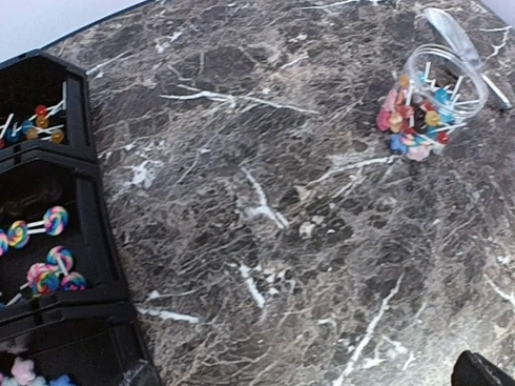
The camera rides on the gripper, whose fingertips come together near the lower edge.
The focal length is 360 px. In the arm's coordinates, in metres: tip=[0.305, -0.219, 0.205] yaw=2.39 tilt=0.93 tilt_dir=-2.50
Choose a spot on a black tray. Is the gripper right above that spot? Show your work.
Black tray: pixel (25, 82)
Spot straight below the gripper: (251, 373)
Error right in the image ≈ -0.248 m
Error up in the image ≈ 0.230 m
Image right, in the arm's axes = (cos(yaw), sin(yaw)) = (cos(2.39), sin(2.39)) = (-0.731, 0.683)
Image up, in the arm's axes = (-sin(yaw), cos(yaw)) = (-0.683, -0.731)
Move = error right · image right + error up · image up = -0.248 · (-0.731, 0.683) + 0.230 · (-0.683, -0.731) = (0.024, -0.338) m
Goal = tip + move = (0.305, -0.219) + (0.024, -0.338) = (0.329, -0.557) m
Length of the move = √(0.024² + (-0.338)²) = 0.339 m
Lined up (within 0.02 m)? 0.339 ≥ 0.02, so no
